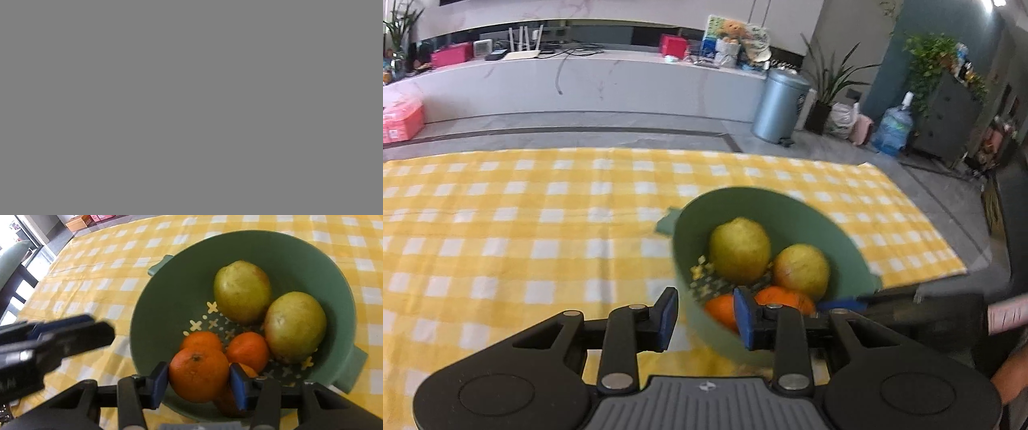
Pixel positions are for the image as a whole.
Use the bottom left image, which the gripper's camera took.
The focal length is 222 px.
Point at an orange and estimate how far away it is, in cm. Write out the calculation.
Pixel: (198, 375)
Edges: (169, 370), (228, 379)
Span in pixels = √((228 − 169)² + (379 − 370)²) = 60 px
Actual span ≈ 3.6 cm
Distance = focal length × actual span ÷ span in pixels = 222 × 3.6 ÷ 60 = 13.3 cm
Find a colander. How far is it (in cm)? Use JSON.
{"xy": [158, 305], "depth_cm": 22.9}
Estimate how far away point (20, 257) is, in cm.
64.9
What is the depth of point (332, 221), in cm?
30.9
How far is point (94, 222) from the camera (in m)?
1.778
